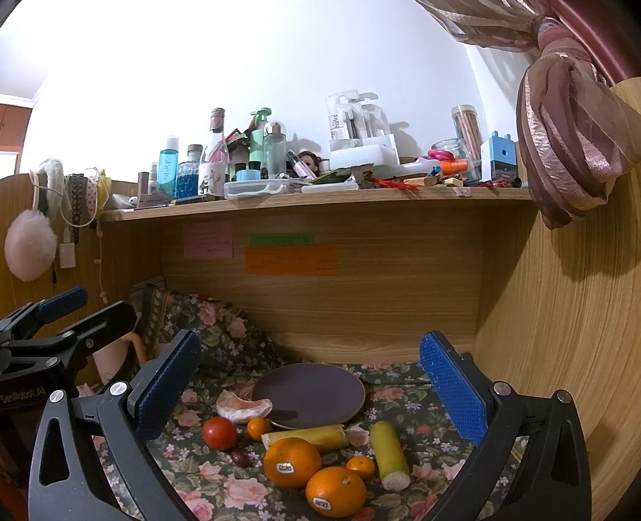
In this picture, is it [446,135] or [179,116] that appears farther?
[179,116]

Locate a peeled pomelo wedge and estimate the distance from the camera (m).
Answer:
(242, 406), 0.342 m

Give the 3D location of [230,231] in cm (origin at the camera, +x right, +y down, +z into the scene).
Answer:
(-20.4, -6.6, 56.4)

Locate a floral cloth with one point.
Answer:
[217,483]

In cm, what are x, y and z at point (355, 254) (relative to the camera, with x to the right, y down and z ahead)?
(7.1, -1.1, 52.2)

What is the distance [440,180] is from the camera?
0.957 feet

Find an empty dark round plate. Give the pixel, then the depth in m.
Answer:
[313, 392], 0.424 m

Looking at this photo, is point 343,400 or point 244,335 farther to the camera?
point 244,335

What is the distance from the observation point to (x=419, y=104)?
0.467 meters

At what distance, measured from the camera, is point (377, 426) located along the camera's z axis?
0.298m

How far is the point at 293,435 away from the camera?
28.1 cm

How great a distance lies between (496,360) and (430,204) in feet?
1.018

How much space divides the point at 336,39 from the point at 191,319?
0.733 m

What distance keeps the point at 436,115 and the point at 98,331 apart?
2.075 ft

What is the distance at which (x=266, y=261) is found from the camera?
55.8cm

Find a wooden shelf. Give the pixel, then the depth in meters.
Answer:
(317, 199), 0.305 meters

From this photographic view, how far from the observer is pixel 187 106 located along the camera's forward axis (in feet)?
1.827

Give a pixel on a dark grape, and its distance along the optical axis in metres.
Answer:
(240, 458), 0.245 metres

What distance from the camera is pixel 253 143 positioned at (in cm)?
45.4

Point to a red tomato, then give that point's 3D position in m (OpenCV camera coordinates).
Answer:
(220, 433), at (-0.128, 0.225, 0.263)

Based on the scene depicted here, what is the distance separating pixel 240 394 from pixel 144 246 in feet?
1.393

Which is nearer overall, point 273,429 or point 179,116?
point 273,429

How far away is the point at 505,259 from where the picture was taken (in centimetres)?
36.7
